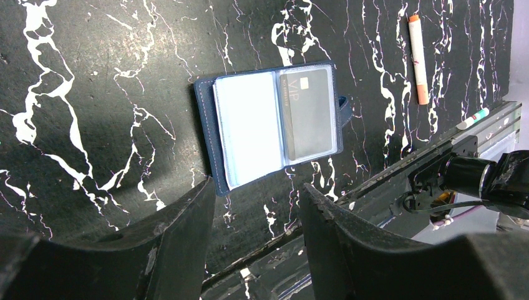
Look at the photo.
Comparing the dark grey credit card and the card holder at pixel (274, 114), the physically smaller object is the dark grey credit card.
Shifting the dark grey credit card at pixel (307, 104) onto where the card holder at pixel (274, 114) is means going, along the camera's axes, 3.4 cm left, 1.1 cm down and 1.4 cm back.
